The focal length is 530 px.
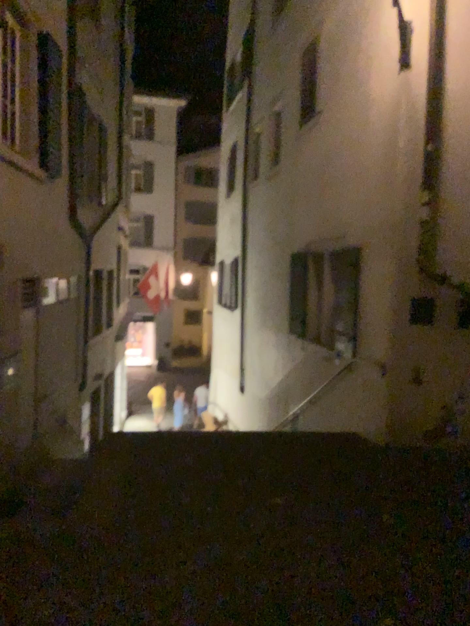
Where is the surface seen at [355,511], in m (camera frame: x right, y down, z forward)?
(0.89, 1.51, 3.86)

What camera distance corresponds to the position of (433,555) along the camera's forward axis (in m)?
3.31

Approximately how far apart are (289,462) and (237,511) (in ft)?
3.87

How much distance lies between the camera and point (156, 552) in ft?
10.5

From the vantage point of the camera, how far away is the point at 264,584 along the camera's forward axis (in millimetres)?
2906

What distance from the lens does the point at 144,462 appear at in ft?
15.9

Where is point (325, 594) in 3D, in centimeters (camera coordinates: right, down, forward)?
(50, 157, 285)

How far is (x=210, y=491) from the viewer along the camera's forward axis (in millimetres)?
4129

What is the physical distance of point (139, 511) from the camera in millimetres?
3748

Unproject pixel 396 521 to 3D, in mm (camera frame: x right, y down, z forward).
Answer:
(1155, 1528, 3732)

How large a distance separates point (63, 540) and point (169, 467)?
1.48m

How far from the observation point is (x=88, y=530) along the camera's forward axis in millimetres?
3434

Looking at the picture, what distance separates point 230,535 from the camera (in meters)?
3.43

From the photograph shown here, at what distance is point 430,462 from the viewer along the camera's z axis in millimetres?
4895
